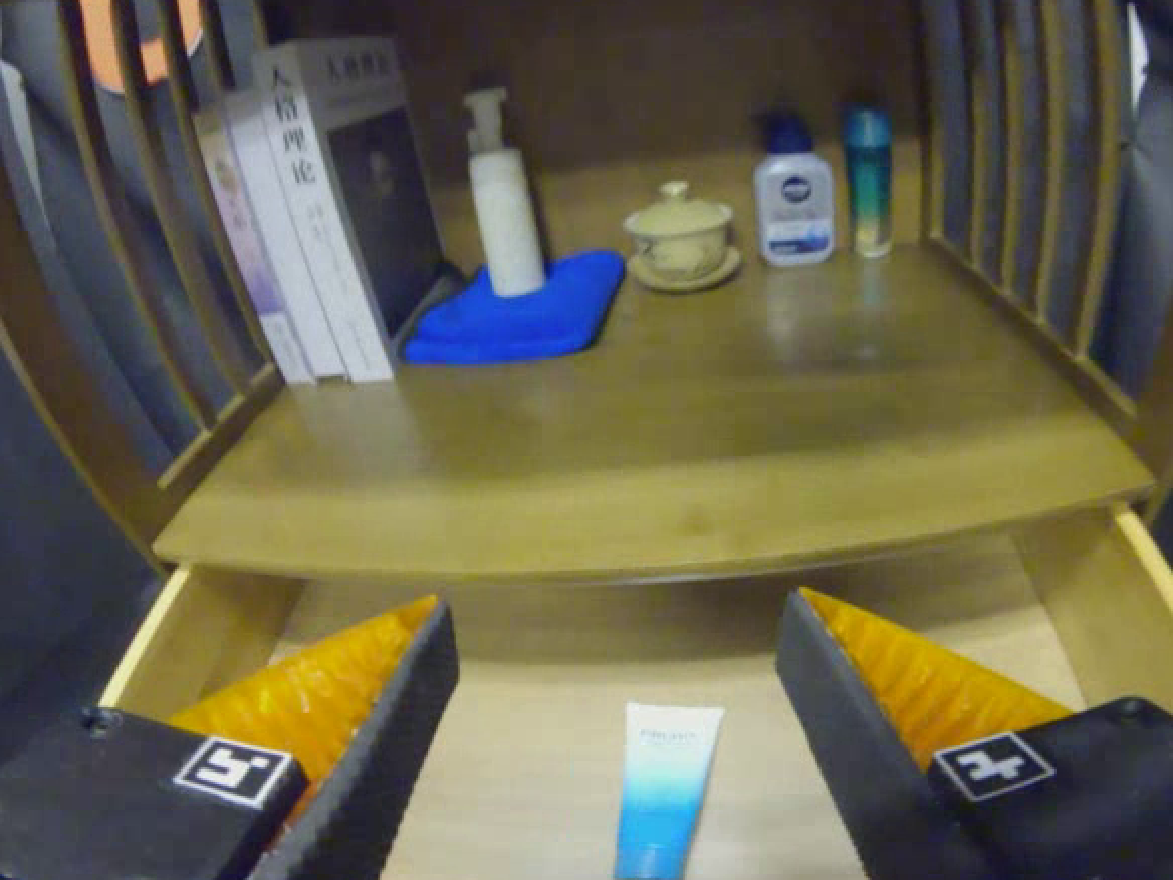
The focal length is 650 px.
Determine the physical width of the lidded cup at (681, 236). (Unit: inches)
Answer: Best guess: 2.9in.
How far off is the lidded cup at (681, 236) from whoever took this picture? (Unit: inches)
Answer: Approximately 17.9in.
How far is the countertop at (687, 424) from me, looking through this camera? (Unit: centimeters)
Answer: Maybe 33.8cm.
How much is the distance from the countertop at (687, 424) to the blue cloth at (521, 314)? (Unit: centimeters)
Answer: Around 17.0cm, point to point.
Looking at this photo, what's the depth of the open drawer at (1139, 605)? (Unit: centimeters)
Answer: Around 19.8cm.
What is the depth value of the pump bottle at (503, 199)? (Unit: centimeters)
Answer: It's about 48.4cm away.
